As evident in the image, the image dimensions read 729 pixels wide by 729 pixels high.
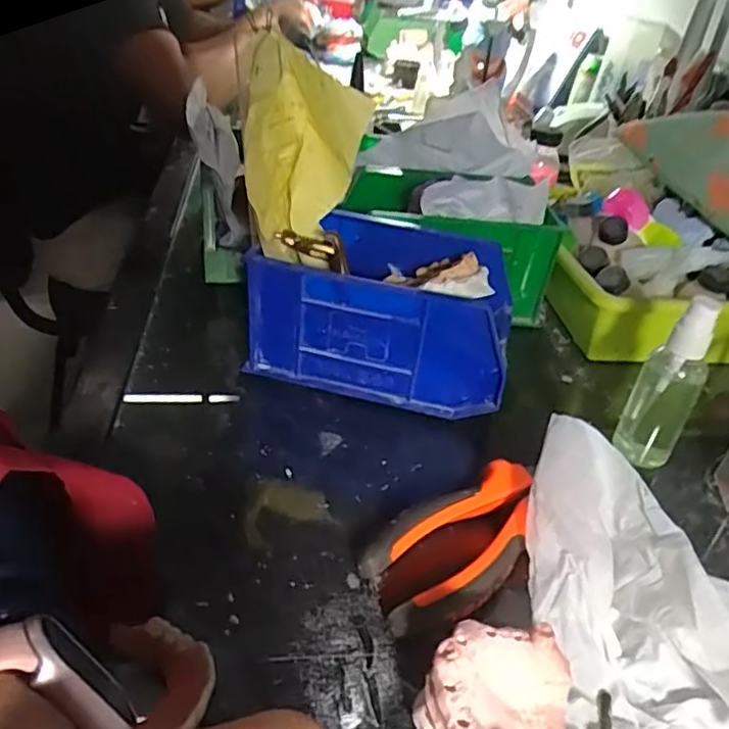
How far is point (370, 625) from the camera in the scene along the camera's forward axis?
0.297 meters

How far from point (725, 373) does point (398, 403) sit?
28.3 cm

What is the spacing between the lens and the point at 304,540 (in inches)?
13.12

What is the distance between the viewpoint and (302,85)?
38.8 centimetres

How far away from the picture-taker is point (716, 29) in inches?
28.89

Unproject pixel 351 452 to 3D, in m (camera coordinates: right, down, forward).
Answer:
(-0.008, 0.053, 0.391)

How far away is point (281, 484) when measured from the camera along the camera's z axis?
364mm

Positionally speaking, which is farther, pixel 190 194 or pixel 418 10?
pixel 418 10

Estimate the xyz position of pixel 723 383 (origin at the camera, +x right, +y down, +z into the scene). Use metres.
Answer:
(0.289, 0.015, 0.523)

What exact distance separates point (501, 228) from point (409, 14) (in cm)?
118.5

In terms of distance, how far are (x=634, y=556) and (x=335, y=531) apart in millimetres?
146

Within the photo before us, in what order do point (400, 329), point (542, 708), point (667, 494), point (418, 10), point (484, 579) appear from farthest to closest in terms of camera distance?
point (418, 10) > point (667, 494) > point (400, 329) > point (484, 579) > point (542, 708)

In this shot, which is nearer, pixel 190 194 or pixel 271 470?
pixel 271 470

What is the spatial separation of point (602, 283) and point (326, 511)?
263 millimetres

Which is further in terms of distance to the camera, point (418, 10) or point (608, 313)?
point (418, 10)

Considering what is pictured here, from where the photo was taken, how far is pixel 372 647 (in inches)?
11.38

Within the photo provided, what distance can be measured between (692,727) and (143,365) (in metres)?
0.370

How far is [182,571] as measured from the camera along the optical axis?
303 millimetres

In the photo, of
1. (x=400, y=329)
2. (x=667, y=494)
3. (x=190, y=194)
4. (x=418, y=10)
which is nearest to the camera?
(x=400, y=329)

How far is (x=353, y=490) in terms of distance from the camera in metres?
0.369

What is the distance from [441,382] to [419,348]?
2.9cm

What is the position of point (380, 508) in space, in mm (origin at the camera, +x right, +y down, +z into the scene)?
(9, 80, 361)

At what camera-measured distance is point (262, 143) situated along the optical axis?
427mm
